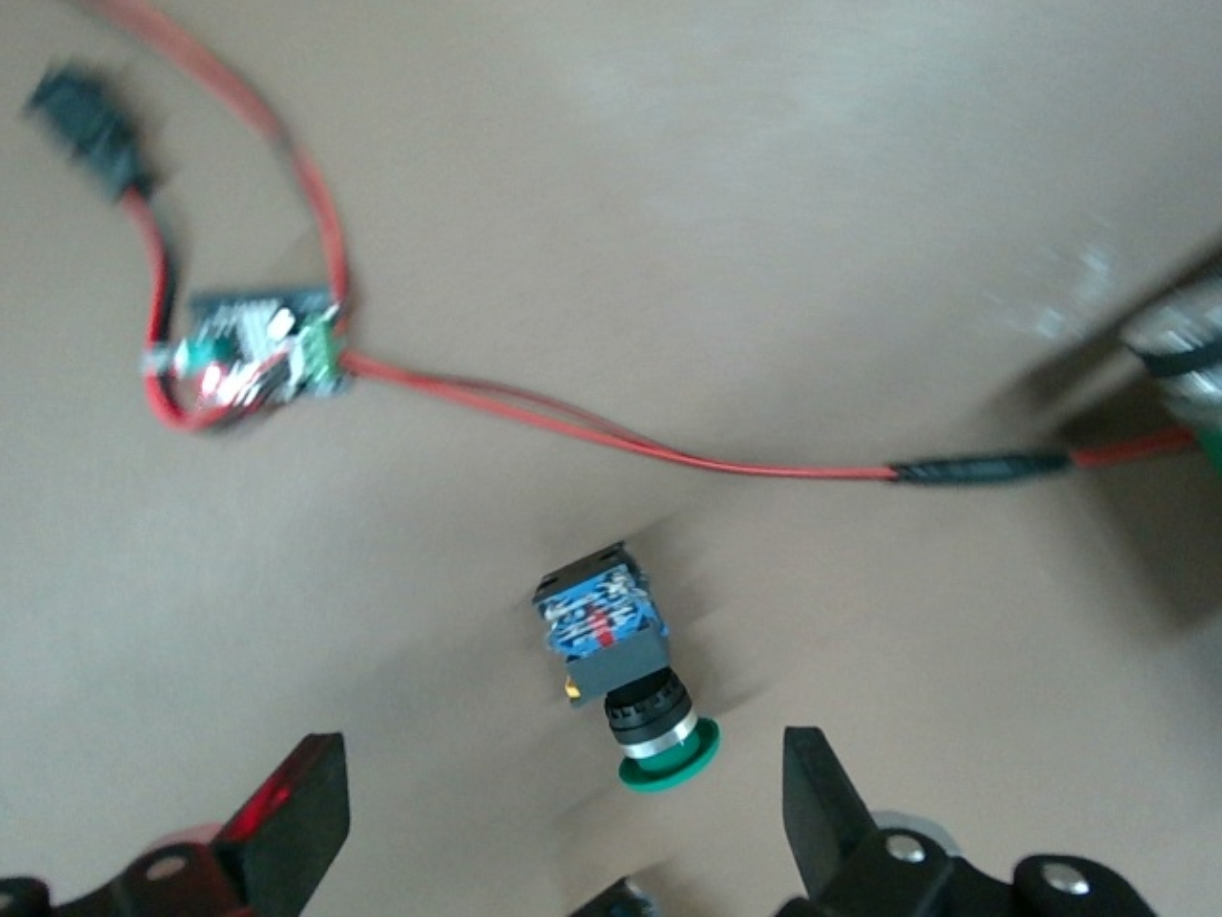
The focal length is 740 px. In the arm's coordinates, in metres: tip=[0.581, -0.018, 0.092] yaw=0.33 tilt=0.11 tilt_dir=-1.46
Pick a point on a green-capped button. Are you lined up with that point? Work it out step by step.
Green-capped button: pixel (621, 660)
Where the gripper would land: (590, 612)
Gap right in the picture: about 0.010 m
Gap up in the picture: about -0.016 m
Picture right, in the arm's axes = (cos(yaw), sin(yaw)) = (cos(0.33), sin(0.33)) = (0.946, 0.324)
Picture up, in the arm's axes = (-sin(yaw), cos(yaw)) = (-0.324, 0.946)
Move = gap right * picture right + gap up * picture up = 0.010 * (0.946, 0.324) + (-0.016) * (-0.324, 0.946) = (0.015, -0.012) m
Goal = tip + move = (0.581, -0.018) + (0.015, -0.012) = (0.596, -0.030) m
Distance to move = sqrt(0.015^2 + (-0.012)^2) = 0.019 m
Lined up (within 0.02 m)? 0.019 < 0.02, so yes
